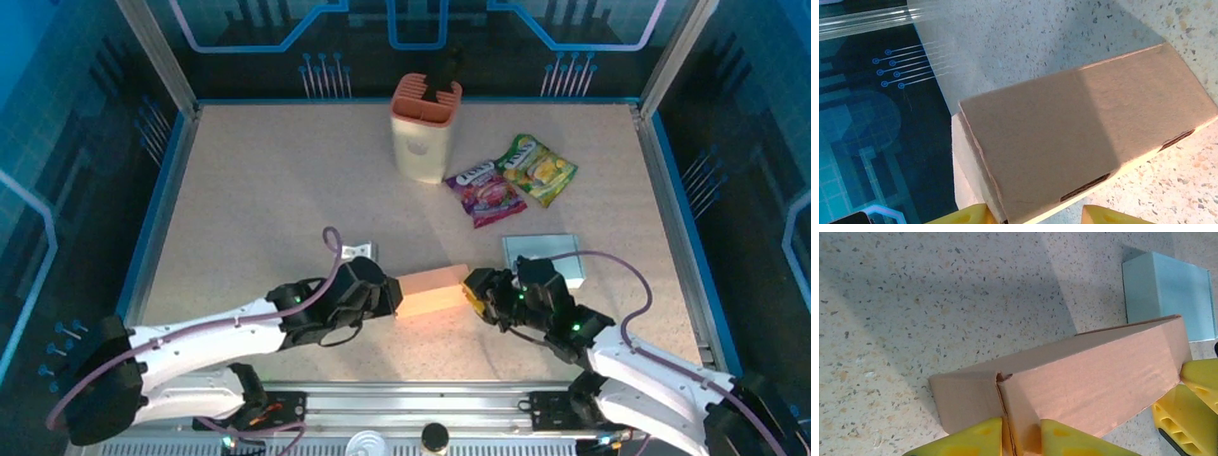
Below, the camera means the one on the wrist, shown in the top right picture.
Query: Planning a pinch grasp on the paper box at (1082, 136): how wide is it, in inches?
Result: approx. 1.6 inches
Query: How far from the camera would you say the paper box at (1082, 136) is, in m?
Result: approx. 0.092 meters
